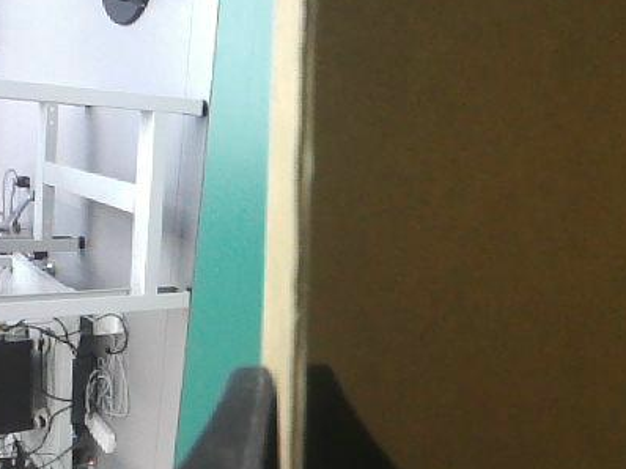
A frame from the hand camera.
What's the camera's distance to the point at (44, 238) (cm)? around 298.6 cm
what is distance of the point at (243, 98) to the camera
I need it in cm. around 52.1 cm
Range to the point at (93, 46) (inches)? around 112.3 in
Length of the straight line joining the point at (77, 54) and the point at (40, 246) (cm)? around 76.1 cm
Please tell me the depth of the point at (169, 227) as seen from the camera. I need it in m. around 2.382 m
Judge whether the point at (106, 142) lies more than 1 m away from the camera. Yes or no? yes
